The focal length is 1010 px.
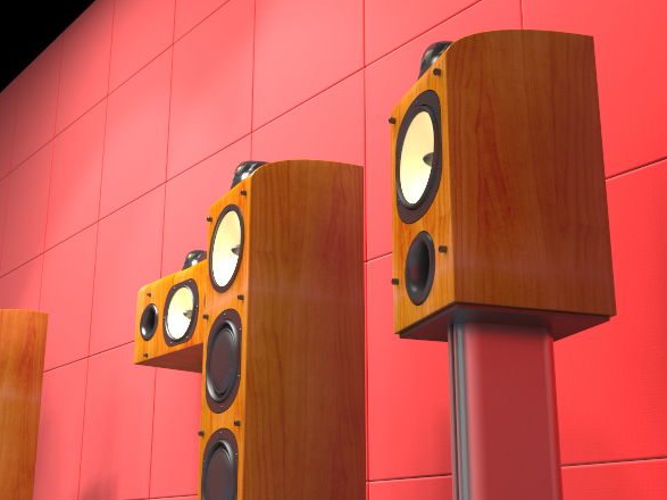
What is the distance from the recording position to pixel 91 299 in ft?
11.6

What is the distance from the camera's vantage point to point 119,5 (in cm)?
384

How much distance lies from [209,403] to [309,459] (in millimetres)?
224

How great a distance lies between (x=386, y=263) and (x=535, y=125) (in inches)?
37.5

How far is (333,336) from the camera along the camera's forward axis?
1.76m

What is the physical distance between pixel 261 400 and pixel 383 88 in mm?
1014

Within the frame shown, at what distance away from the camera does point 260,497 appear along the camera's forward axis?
1623 millimetres

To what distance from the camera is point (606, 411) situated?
1752mm

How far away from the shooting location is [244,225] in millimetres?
1763

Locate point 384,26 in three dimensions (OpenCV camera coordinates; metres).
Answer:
(0.12, -0.54, 2.46)

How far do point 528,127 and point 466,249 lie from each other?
0.67 ft

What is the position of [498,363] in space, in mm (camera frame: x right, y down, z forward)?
(215, 148, 1329)

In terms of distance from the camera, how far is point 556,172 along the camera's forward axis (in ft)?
4.45

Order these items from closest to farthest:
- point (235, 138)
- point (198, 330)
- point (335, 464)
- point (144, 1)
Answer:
point (335, 464)
point (198, 330)
point (235, 138)
point (144, 1)

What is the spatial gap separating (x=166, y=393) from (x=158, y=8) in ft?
4.61

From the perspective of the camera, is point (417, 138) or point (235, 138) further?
point (235, 138)

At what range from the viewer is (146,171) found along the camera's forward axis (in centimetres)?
338

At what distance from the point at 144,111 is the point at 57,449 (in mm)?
1235

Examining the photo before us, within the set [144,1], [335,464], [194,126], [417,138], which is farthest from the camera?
[144,1]

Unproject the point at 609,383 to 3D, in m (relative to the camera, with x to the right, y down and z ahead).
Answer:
(0.47, 0.23, 1.76)

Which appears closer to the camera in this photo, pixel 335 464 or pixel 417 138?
pixel 417 138

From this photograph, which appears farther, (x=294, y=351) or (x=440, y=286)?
(x=294, y=351)

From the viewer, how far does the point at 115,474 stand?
315cm
